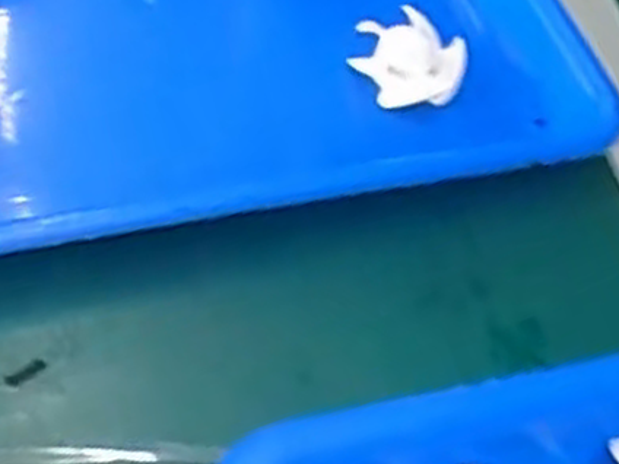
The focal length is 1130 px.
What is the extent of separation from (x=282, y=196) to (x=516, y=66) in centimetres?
14.5

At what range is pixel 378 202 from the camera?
1.325 ft

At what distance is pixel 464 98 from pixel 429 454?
210 mm

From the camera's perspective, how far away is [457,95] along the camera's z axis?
465 millimetres

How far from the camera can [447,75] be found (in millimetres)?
457

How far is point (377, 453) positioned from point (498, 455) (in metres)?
0.035

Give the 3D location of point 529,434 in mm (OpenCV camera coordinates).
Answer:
(56, 52, 299)

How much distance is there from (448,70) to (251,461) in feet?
0.773

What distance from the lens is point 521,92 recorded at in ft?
1.559

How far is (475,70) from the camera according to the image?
1.555ft

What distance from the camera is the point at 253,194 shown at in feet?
1.277

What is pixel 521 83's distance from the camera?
479 millimetres

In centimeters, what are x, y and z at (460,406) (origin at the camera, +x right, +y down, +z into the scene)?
(3.8, 4.4, 29.3)

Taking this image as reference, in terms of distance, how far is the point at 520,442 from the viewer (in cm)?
29.9

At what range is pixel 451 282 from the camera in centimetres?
41.3

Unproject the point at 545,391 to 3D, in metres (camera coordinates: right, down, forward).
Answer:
(0.061, 0.041, 0.300)
